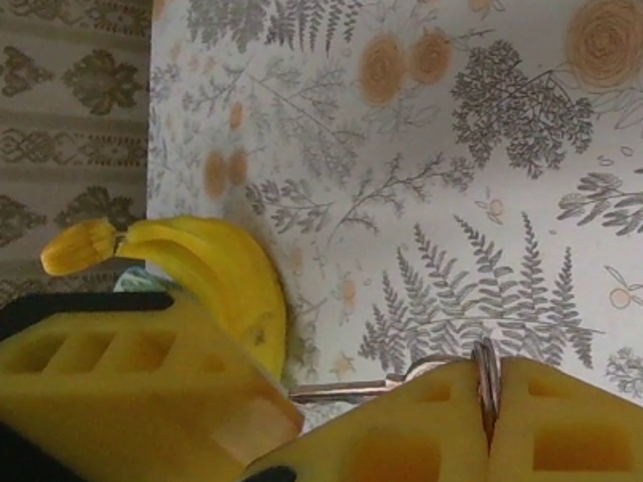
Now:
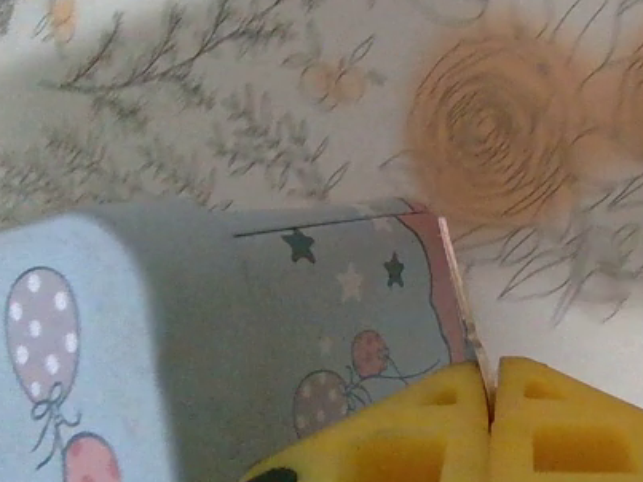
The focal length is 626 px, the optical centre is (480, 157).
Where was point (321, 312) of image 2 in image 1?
out of view
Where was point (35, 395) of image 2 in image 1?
out of view
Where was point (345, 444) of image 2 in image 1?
on the gripper
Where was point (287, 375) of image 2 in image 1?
out of view
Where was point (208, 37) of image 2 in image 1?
out of view
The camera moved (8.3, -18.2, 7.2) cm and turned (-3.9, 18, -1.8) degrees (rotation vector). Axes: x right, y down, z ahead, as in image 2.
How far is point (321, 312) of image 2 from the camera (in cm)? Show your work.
In image 1: out of view, so can't triangulate
Estimated depth ≈ 9.1 cm
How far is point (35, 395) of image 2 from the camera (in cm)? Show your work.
In image 1: out of view, so can't triangulate
Estimated depth ≈ 7.6 cm
